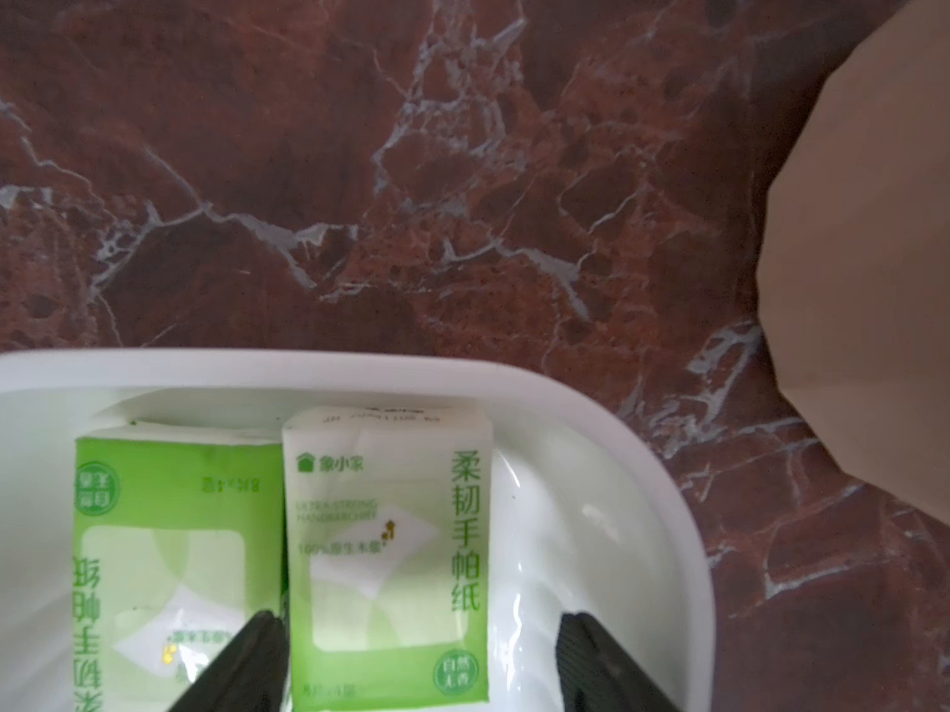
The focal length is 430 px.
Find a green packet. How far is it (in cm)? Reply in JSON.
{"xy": [177, 491], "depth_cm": 10.4}
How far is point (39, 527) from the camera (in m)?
0.107
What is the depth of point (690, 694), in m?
0.081
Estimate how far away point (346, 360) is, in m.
0.071
